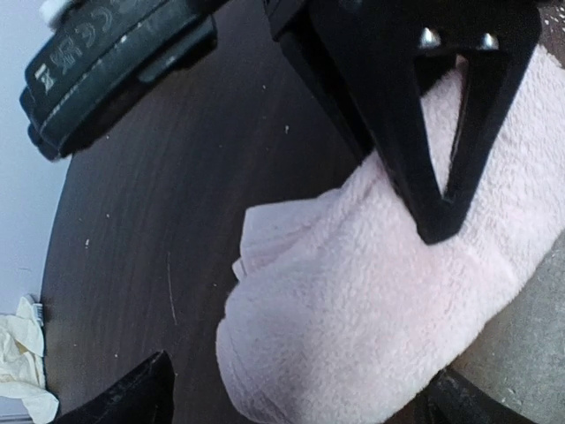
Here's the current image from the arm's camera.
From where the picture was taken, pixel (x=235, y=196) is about 19.3 cm away.
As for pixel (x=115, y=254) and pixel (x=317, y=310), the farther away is pixel (x=115, y=254).
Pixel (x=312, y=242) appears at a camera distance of 10.1 cm.
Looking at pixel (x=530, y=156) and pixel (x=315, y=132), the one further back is pixel (x=315, y=132).
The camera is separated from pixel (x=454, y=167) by 7.9 cm.
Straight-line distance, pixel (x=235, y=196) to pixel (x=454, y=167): 14.3 cm.
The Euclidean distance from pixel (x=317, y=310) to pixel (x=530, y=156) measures 8.3 cm.
